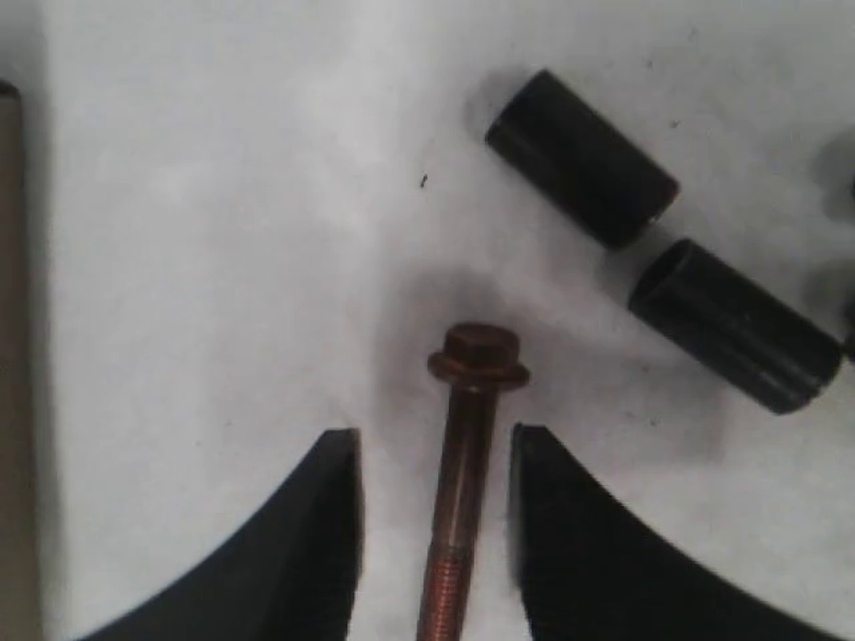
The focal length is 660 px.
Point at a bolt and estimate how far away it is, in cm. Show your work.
Position in the image: (476, 361)
Edges: (469, 582), (480, 324)
Size in pixels = sqrt((480 - 469)**2 + (582 - 324)**2) = 258 px
Physical size ~ 6.0 cm
Distance from the camera = focal length * physical size / size in pixels = 660 * 6.0 / 258 = 15.3 cm
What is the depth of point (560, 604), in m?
0.084
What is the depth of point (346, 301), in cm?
15.4
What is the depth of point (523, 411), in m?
0.152
